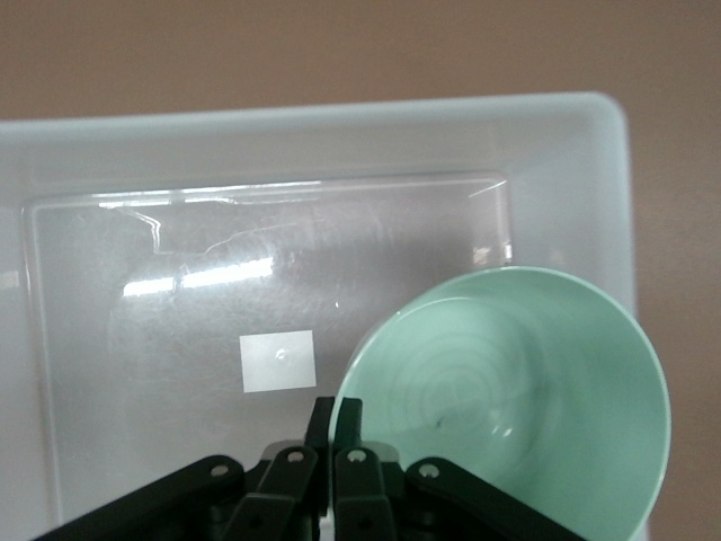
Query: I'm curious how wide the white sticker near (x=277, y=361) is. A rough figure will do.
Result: My estimate is 5 cm.
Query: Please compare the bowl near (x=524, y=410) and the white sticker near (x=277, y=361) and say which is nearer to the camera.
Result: That's the bowl.
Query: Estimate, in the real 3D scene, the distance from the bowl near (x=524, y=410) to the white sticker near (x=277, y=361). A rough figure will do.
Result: Just about 15 cm.
